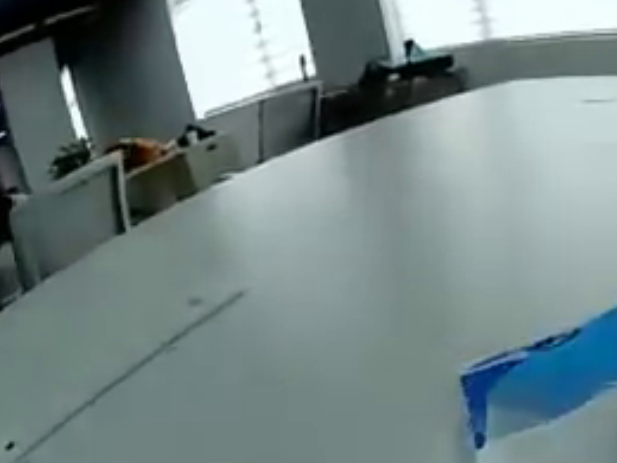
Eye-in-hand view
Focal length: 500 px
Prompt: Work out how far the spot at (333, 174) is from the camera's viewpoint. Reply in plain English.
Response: The depth is 0.79 m.

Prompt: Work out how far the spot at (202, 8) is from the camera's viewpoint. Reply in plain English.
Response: The depth is 4.28 m.

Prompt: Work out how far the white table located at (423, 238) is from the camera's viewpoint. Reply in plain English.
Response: The depth is 0.41 m.

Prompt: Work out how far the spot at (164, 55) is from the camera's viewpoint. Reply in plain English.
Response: The depth is 4.79 m.

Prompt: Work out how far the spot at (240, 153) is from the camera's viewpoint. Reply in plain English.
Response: The depth is 3.91 m.

